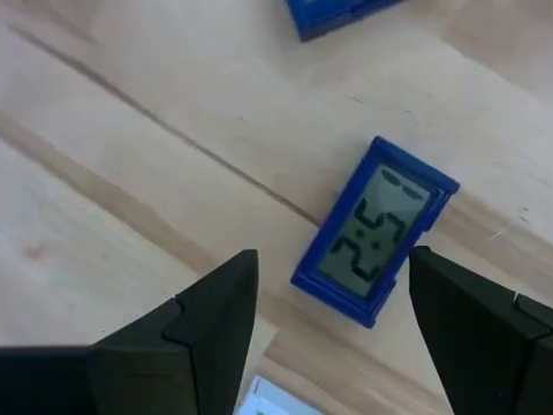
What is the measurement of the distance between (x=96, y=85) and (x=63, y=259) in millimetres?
77

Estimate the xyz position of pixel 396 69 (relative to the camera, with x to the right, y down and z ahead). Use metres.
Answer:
(0.047, -0.054, 0.143)

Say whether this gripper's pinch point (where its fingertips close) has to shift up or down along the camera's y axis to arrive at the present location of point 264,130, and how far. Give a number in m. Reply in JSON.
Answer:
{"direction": "up", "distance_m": 0.049}

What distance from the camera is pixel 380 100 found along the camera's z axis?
14.4cm

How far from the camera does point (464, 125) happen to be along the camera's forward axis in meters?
0.139

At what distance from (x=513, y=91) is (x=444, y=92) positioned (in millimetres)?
26

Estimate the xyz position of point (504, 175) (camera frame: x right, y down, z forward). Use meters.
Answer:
(0.088, -0.012, 0.137)

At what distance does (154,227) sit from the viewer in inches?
6.45

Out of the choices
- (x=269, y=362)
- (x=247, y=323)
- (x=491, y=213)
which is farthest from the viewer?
(x=269, y=362)

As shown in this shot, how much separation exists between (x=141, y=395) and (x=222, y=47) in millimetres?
140

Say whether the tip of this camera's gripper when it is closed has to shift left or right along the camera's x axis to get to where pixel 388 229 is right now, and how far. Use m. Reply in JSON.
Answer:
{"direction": "right", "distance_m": 0.024}

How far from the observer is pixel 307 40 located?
14.8 centimetres

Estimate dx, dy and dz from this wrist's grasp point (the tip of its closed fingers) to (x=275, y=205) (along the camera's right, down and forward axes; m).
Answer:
(-0.019, -0.018, 0.045)

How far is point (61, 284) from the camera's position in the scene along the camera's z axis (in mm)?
174

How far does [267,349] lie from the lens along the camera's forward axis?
0.519 feet

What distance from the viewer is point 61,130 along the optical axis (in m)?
0.169

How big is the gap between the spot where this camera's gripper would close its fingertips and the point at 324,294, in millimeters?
34

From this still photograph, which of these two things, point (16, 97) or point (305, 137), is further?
point (16, 97)

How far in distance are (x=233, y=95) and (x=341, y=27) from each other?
51mm

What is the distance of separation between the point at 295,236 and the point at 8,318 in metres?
0.141

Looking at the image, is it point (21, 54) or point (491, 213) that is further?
point (21, 54)

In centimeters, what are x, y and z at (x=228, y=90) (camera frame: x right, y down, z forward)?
(-1.9, -4.8, 15.5)

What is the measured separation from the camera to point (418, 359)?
147mm

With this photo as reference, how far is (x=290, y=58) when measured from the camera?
15.0cm

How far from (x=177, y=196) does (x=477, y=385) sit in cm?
12.7

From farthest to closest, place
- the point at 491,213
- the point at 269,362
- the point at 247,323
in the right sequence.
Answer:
the point at 269,362, the point at 491,213, the point at 247,323
